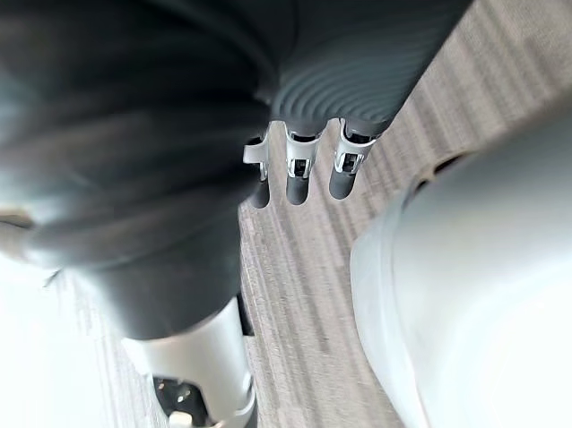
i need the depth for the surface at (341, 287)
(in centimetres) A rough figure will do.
58 cm
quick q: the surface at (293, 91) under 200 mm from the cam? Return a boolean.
true
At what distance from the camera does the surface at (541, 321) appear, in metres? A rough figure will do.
0.12 m
